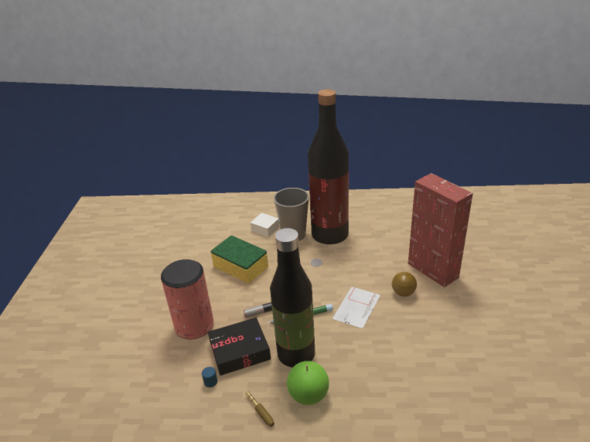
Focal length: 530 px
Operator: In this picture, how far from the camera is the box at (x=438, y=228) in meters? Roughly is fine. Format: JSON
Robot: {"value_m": 0.88}
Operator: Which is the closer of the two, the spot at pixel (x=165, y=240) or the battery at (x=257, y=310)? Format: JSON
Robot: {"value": "battery at (x=257, y=310)"}
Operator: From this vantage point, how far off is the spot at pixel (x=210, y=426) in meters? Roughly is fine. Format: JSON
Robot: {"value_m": 0.73}
